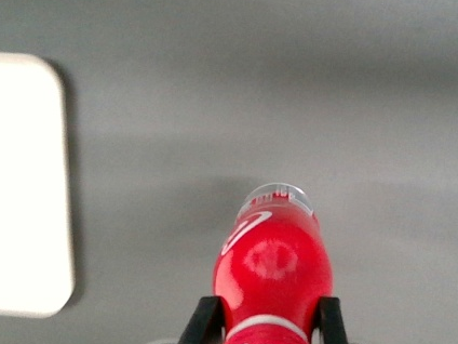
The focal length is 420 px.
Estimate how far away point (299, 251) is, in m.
0.147
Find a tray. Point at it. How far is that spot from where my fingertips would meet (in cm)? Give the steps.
Where the fingertips would meet: at (263, 320), depth: about 15.5 cm
Tray: at (4, 188), depth: about 42.8 cm
Forward = object depth - fingertip depth = 42.8 - 15.5 = 27.3 cm
Right of the fingertips: about -28.6 cm
Down from the fingertips: about -4.1 cm
Distance = sqrt(forward^2 + right^2 + down^2) = sqrt(27.3^2 + (-28.6)^2 + (-4.1)^2) = 39.7 cm
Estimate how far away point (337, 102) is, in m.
0.400
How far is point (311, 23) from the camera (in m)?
0.386
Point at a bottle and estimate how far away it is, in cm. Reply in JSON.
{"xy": [269, 290], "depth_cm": 13.0}
